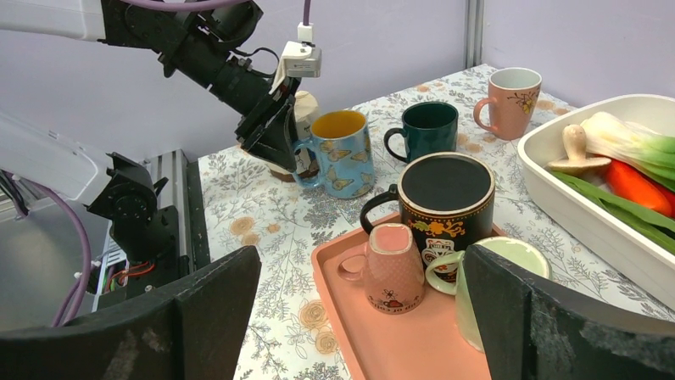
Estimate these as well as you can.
1. Is the handle near (445, 287) within a radius of 70cm around the gripper fingertips?
yes
2. Is the small pink mug near (390, 273) within a radius of 14cm around the gripper fingertips?
no
3. Is the dark mug near (443, 190) within a radius of 30cm around the gripper fingertips?
yes
4. Is the blue butterfly mug near (337, 142) within a radius of 24cm around the gripper fingertips?
no
